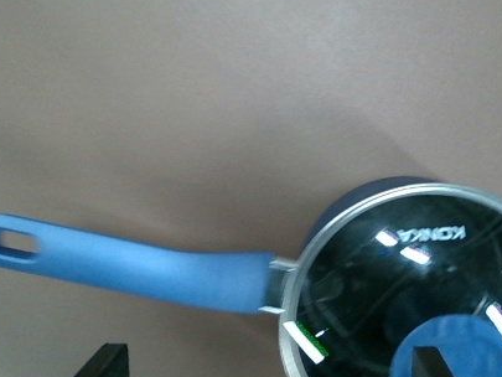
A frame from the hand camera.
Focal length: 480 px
| forward distance from the jaw tips along the approach axis to the handle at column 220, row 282 | 4.2 in |
| forward distance from the jaw tips along the approach axis to the lid at column 420, row 254 | 4.1 in |
| jaw alignment to the lid at column 420, row 254 | right 3.0 in / up 0.3 in |
| the handle L-R distance from jaws | left 1.4 in |
